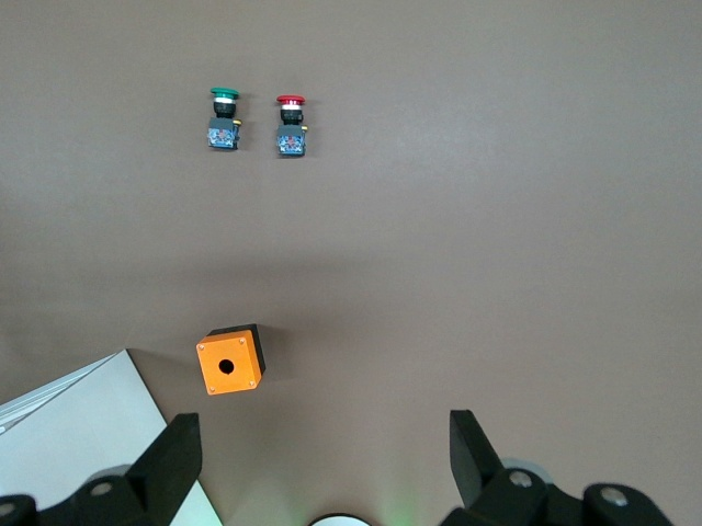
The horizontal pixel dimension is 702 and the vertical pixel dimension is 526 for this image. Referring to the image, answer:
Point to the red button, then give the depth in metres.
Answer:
(291,124), 0.579 metres

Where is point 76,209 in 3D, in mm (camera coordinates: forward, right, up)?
(626, -413, 82)

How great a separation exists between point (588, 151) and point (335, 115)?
362 millimetres

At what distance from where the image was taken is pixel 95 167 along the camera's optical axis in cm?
61.5

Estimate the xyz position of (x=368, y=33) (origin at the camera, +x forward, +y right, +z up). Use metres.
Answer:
(0.576, 0.020, 0.316)

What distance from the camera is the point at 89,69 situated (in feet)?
1.940

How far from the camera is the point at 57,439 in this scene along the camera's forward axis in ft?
1.568

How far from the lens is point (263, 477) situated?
69.9 cm

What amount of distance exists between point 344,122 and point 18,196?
0.496 metres

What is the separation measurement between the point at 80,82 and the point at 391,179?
46.0 centimetres

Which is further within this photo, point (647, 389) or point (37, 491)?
point (647, 389)

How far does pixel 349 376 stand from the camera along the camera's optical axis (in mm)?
664

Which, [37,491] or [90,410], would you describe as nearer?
[37,491]

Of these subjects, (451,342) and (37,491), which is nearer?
(37,491)

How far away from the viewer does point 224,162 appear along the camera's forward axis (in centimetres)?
61.1

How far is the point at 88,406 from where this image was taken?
54.0 centimetres

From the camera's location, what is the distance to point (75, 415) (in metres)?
0.516

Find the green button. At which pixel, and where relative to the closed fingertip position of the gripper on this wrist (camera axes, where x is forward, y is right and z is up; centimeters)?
(224, 117), offset (40.9, -16.4, 25.9)

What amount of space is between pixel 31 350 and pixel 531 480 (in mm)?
791
